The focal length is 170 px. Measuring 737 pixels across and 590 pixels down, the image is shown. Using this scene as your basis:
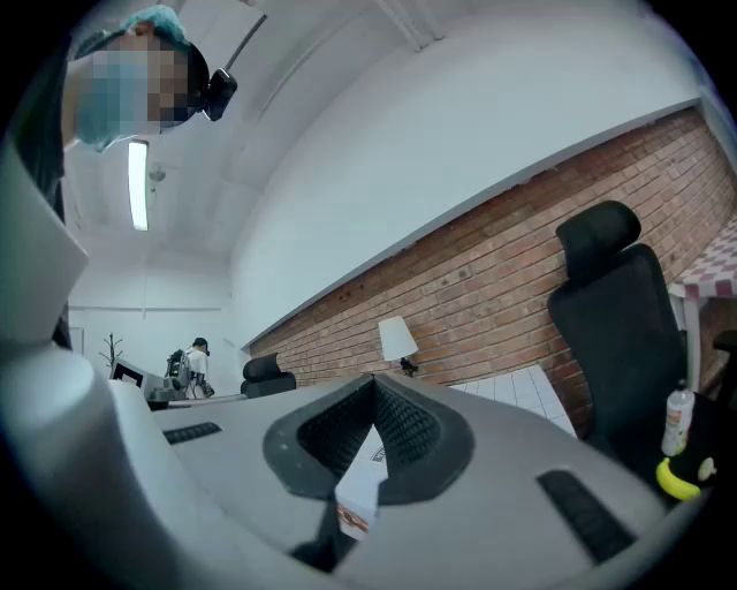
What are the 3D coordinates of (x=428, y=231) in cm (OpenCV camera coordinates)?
(25.6, -26.8, 73.4)

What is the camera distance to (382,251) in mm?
807

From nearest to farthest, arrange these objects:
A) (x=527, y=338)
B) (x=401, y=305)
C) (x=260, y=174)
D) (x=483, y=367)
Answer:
(x=527, y=338) < (x=483, y=367) < (x=401, y=305) < (x=260, y=174)

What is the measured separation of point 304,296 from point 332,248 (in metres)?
0.410

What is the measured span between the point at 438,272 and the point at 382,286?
0.311 meters

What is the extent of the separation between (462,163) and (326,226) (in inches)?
32.52

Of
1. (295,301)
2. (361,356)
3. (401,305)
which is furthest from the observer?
(295,301)

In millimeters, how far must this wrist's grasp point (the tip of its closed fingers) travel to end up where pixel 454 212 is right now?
738

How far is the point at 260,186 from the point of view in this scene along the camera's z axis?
192.9 cm

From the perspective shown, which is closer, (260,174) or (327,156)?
(327,156)

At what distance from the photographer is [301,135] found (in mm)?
1487

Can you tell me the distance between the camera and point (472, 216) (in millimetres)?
681

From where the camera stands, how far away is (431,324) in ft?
2.585

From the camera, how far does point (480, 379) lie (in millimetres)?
631

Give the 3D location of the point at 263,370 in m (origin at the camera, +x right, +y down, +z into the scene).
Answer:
(-0.772, 0.567, 1.064)

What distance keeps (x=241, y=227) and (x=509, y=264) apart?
3.480 meters

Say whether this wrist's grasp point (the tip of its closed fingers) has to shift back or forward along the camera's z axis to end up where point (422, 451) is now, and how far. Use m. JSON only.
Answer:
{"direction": "back", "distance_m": 0.049}

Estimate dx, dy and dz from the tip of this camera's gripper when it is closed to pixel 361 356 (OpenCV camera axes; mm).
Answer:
(-57, 351, 927)

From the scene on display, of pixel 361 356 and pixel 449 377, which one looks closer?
pixel 449 377

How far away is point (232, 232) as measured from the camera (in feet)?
8.080

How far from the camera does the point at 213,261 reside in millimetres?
2785

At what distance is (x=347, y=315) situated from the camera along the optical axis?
43.86 inches

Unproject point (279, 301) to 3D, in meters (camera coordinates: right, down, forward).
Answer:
(-0.812, 0.091, 1.430)

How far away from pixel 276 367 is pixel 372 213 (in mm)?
1148

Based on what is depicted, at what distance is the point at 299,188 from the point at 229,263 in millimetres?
2911

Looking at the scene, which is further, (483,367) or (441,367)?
(441,367)

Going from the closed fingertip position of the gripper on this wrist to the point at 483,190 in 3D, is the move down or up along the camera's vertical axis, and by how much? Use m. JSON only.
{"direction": "up", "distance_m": 0.430}
